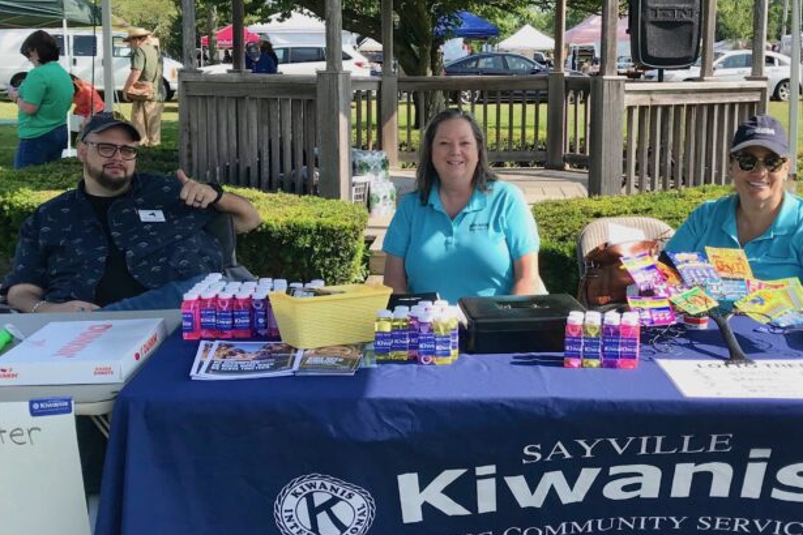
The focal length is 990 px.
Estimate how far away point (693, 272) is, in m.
2.947
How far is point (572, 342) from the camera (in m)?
2.584
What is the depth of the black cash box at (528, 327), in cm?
270.9
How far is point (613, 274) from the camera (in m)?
3.053
